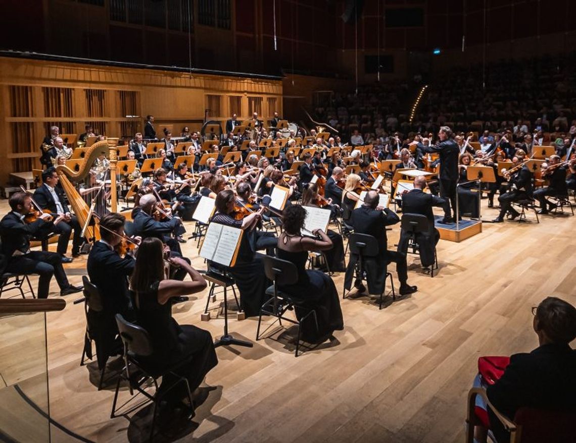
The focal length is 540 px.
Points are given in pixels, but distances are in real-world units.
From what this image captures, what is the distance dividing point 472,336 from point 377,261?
4.07ft

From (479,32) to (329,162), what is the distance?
13684mm

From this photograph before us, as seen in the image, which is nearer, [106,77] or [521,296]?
[521,296]

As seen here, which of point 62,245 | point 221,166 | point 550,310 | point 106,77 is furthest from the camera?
point 106,77

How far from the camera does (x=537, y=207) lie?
10.8m

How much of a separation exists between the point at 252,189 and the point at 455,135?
7763mm

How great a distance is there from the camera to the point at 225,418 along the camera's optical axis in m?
3.63

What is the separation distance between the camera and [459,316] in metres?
5.37

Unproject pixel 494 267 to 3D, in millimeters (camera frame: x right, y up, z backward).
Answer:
(2660, -596, -6969)

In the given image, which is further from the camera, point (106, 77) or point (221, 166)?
point (106, 77)

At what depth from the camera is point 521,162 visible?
1039 cm

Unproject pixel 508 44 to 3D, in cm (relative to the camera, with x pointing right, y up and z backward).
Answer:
(874, 701, -2142)

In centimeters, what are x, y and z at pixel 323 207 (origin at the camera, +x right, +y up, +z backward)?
(49, 20, -754)

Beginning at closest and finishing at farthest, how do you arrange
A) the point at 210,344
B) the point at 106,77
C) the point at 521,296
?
the point at 210,344 < the point at 521,296 < the point at 106,77

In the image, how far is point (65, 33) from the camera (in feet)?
48.1

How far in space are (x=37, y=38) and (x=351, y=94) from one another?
1146cm

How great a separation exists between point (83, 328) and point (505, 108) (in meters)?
15.9

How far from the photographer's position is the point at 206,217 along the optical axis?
21.1ft

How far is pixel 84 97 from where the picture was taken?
13.8m

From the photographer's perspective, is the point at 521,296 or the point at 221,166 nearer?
the point at 521,296

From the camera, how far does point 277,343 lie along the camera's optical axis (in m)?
4.81

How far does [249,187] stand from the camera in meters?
6.43

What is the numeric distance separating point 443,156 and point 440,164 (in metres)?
0.14
